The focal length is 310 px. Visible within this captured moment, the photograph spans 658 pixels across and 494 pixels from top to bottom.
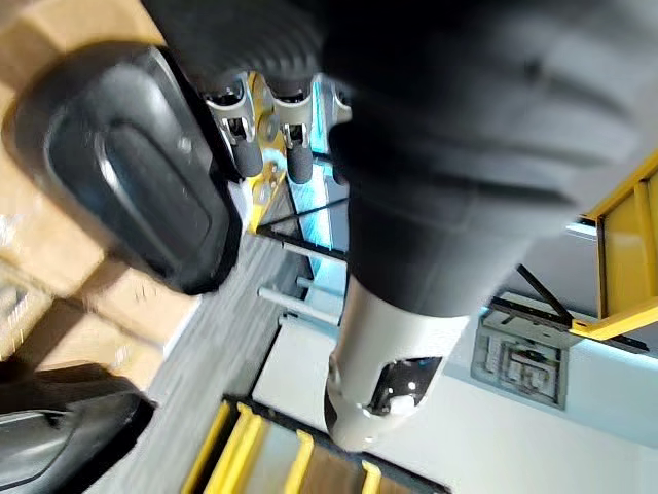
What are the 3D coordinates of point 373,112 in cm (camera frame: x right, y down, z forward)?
(0.7, -2.7, 5.9)

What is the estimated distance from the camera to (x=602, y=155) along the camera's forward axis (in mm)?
54

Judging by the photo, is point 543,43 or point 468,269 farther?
point 468,269

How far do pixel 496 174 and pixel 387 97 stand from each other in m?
0.02

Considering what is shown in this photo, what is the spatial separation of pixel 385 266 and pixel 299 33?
0.06 meters

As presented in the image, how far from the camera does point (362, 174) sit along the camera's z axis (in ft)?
0.21

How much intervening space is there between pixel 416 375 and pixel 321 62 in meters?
0.08

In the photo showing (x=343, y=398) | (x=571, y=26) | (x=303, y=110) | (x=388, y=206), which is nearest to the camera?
(x=571, y=26)

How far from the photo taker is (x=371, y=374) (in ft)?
0.29

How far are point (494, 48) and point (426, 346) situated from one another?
6.4cm

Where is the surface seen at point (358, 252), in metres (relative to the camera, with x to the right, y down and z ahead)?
(0.005, -0.001, 0.077)

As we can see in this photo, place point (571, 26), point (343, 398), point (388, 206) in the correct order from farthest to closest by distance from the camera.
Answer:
point (343, 398) → point (388, 206) → point (571, 26)

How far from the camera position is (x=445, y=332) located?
0.259ft

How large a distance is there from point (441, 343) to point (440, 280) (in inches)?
0.89

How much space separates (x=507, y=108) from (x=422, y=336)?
0.05 meters

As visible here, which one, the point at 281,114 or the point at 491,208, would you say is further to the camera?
the point at 281,114

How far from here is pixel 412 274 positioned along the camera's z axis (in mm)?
69

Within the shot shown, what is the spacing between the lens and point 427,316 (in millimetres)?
75

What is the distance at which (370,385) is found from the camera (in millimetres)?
90

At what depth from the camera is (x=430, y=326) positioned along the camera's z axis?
0.251ft

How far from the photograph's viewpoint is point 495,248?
0.208 ft

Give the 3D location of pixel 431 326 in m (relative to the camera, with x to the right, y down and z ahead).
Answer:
(0.023, 0.018, 0.077)

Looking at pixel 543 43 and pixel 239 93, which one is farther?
pixel 239 93
